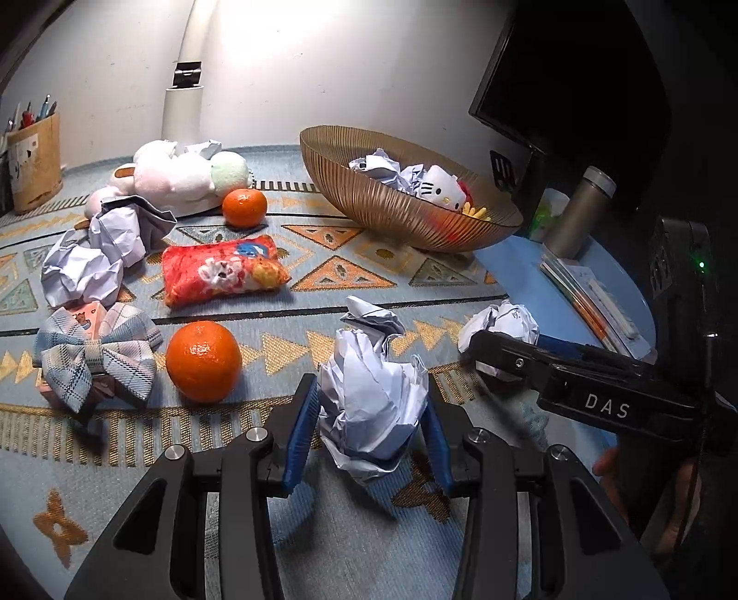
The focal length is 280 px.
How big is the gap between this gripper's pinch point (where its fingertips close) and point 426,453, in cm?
5.6

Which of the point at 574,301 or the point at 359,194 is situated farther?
the point at 574,301

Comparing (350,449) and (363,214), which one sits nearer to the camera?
(350,449)

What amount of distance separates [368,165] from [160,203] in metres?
0.19

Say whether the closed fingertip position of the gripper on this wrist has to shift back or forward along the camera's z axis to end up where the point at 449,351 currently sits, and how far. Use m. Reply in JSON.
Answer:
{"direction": "forward", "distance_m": 0.068}

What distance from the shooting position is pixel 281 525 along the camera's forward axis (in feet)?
0.30

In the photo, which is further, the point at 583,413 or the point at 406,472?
the point at 406,472

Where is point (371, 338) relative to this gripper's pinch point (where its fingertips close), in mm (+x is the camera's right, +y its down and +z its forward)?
(2, -23, -21)

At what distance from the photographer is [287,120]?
0.33 m

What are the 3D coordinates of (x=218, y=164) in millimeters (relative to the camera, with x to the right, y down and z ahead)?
(-135, -133, 211)

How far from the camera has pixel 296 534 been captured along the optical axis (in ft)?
0.30

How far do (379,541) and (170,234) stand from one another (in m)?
0.27

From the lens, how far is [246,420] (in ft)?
0.40

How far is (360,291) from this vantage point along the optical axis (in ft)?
0.71

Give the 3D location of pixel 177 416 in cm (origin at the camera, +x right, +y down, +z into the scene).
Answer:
(-9.3, 5.3, 11.0)

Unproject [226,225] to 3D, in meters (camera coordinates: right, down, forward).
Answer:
(-0.125, -0.074, 0.226)

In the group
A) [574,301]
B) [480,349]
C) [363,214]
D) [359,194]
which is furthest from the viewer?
[574,301]

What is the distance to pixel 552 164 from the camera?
0.38m

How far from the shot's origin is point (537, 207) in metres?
0.45

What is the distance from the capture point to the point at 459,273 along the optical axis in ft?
0.93

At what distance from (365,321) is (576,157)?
0.54 metres

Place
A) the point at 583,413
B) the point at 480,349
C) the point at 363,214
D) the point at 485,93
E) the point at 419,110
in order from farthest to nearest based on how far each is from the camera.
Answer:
1. the point at 419,110
2. the point at 485,93
3. the point at 363,214
4. the point at 480,349
5. the point at 583,413

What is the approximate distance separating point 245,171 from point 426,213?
0.17m

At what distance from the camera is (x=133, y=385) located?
91 mm

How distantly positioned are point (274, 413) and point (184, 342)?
58mm

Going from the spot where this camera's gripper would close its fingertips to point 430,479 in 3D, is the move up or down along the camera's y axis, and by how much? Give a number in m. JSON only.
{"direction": "down", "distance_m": 0.055}

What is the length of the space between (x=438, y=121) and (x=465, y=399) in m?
0.44
